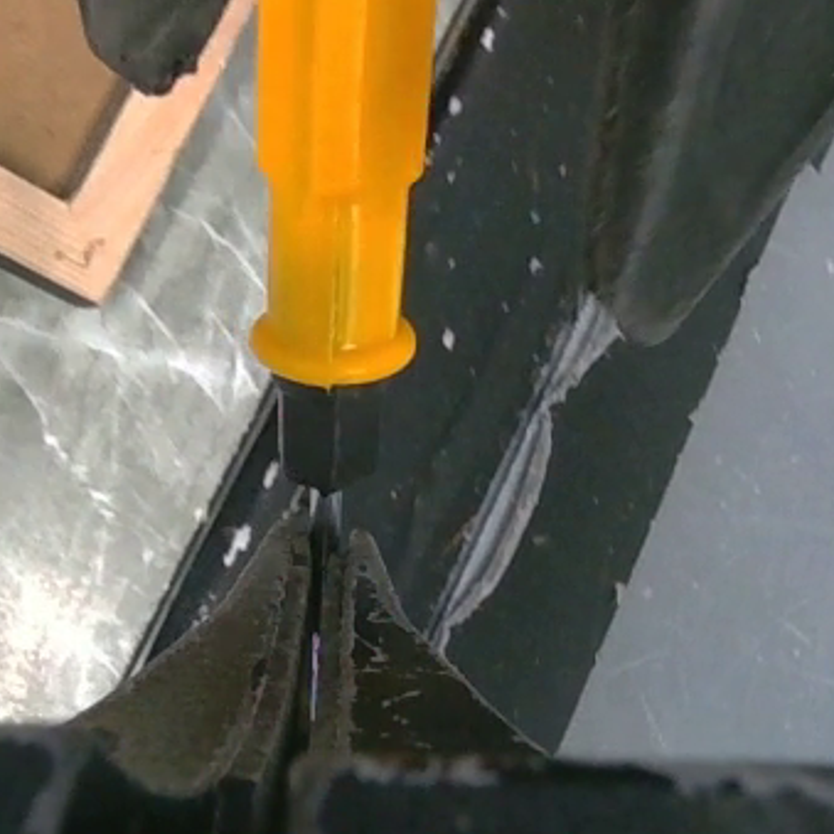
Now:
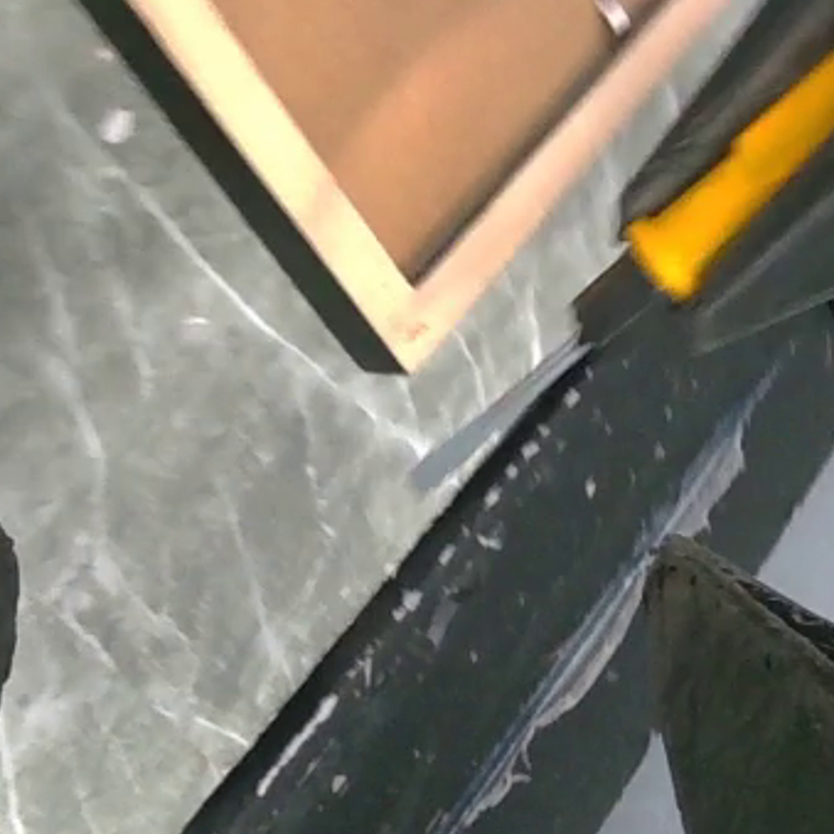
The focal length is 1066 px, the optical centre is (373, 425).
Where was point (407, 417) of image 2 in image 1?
[159, 338]
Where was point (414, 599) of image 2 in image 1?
[244, 534]
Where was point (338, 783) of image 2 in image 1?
hidden
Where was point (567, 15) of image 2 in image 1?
out of view
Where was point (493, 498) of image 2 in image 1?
hidden
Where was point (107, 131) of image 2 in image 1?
out of view
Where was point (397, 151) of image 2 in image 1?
[5, 34]
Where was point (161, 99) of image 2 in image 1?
out of view
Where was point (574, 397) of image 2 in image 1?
hidden
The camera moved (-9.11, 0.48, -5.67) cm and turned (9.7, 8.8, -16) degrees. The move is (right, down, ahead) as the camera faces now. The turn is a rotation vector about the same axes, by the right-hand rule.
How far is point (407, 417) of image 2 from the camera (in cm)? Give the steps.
In image 1: (159, 338)
Lens distortion: small
Corrected for the turn = (159, 338) rotated by (-9.7, -8.8, 16) degrees = (-6, 436)
Disparity in x = -6 - 407 = -413 px
Pixels from centre = -6 - 373 = -379 px
Depth = (focal length * move right - pixels from centre * move ahead) / disparity = (1066 * (-9.11) - (-379) * (-5.67)) / (-413) = (-9711.26 - 2148.93) / (-413) = -11860.19 / (-413) = 28.7 cm
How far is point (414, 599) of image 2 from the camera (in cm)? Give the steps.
In image 1: (244, 534)
Lens distortion: small
Corrected for the turn = (244, 534) rotated by (-9.7, -8.8, 16) degrees = (15, 659)
Disparity in x = 15 - 414 = -399 px
Pixels from centre = 15 - 373 = -358 px
Depth = (focal length * move right - pixels from centre * move ahead) / disparity = (1066 * (-9.11) - (-358) * (-5.67)) / (-399) = (-9711.26 - 2029.86) / (-399) = -11741.12 / (-399) = 29.4 cm
